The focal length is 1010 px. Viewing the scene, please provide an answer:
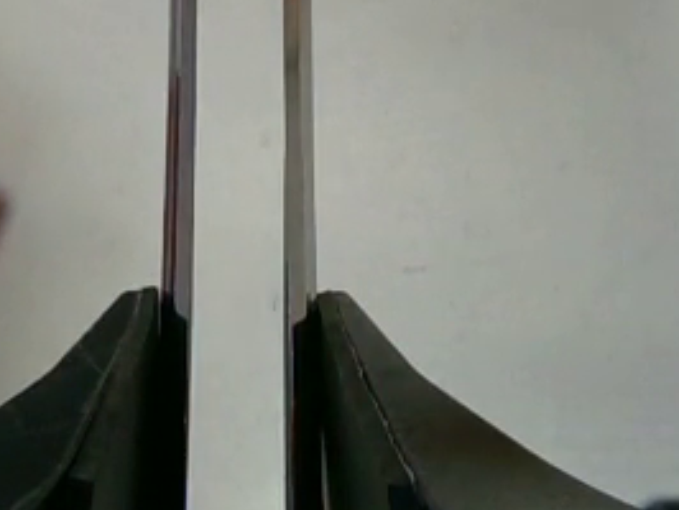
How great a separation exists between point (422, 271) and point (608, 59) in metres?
0.101

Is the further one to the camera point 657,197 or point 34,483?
point 657,197

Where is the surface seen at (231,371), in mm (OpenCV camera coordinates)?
(-46, 47, 424)

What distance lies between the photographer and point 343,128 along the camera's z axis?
0.393 meters

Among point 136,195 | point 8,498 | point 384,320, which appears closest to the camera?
point 8,498

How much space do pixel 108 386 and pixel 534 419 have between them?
0.286 meters

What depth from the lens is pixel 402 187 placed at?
38.4cm

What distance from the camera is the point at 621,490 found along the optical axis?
0.354 metres

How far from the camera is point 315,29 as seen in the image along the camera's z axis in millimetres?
396

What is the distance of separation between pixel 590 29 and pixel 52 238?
26.1 centimetres

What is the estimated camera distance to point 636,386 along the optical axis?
34.9 cm

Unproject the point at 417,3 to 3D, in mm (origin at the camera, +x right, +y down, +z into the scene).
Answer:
(29, -95, 376)

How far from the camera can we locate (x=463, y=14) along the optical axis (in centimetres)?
36.7

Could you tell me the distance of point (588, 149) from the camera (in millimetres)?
351

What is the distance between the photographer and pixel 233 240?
419mm

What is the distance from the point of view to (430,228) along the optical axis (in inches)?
14.92

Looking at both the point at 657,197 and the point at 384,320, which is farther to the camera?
the point at 384,320

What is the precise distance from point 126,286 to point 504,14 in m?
0.204

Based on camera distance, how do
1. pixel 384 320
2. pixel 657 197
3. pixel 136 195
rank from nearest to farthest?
pixel 657 197, pixel 384 320, pixel 136 195

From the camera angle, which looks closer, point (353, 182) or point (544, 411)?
point (544, 411)

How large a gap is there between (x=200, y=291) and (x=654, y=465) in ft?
0.617

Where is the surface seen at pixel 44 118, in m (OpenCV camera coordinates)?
(-0.141, -0.065, 0.466)
